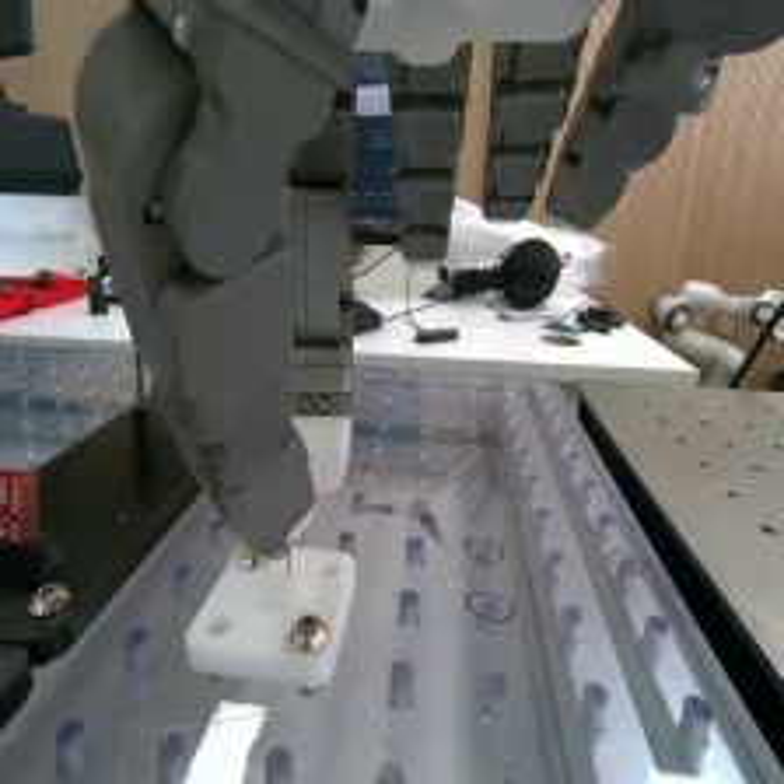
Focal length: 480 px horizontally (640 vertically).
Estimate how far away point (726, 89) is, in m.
2.252
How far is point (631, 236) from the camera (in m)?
2.374
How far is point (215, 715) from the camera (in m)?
0.114
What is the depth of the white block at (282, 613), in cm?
13.7
